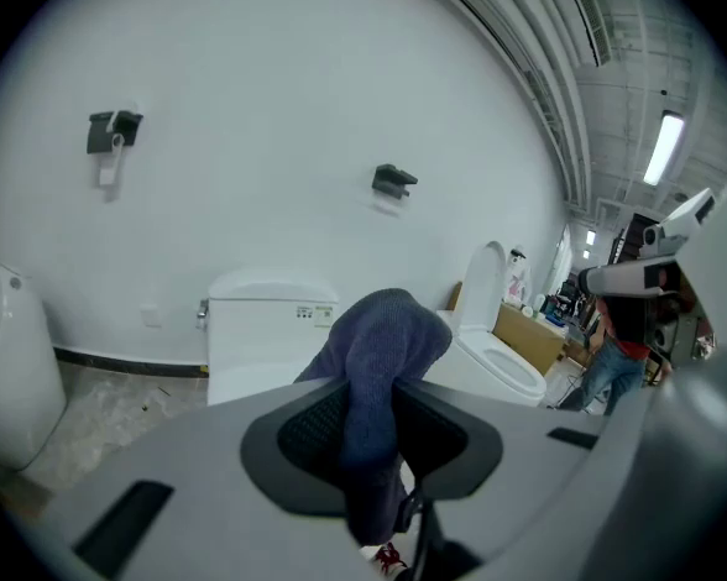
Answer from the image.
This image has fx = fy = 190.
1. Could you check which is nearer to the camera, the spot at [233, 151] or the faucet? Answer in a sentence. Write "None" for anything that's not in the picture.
None
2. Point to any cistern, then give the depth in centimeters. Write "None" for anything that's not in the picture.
[271, 324], 48.4 centimeters
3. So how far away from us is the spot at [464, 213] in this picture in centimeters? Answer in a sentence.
The spot at [464, 213] has a depth from the camera of 107.8 centimeters.
